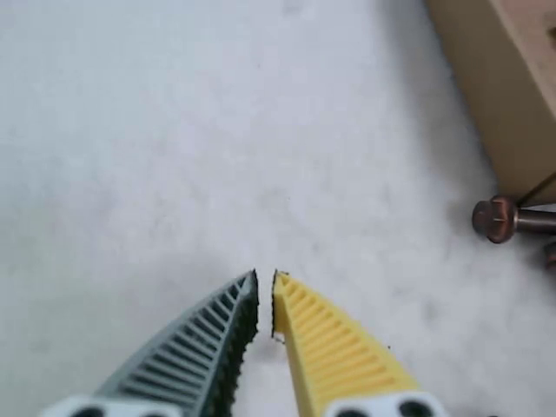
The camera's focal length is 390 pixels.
[INFO] the point at (265, 367) depth from viewpoint (centimetres): 15.1
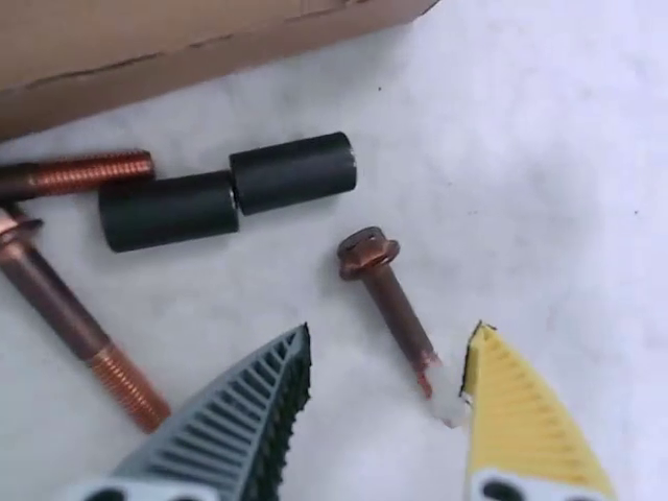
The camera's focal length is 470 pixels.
[INFO] the point at (292, 375) depth from viewpoint (centimetres): 11.4
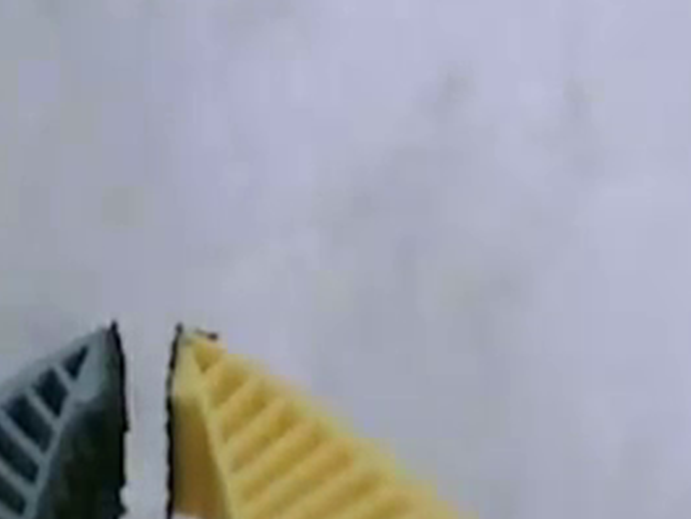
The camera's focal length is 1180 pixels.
[INFO] the point at (511, 171) depth from viewpoint (centimetres): 15.6
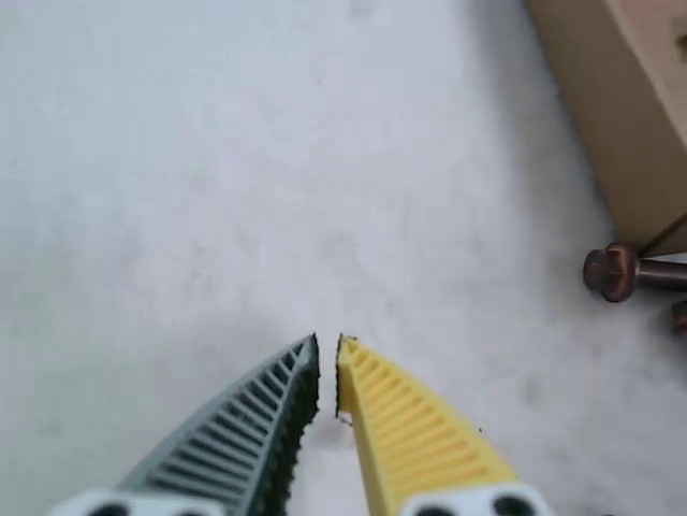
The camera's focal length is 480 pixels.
[INFO] the point at (546, 328) depth from viewpoint (centimetres): 16.8
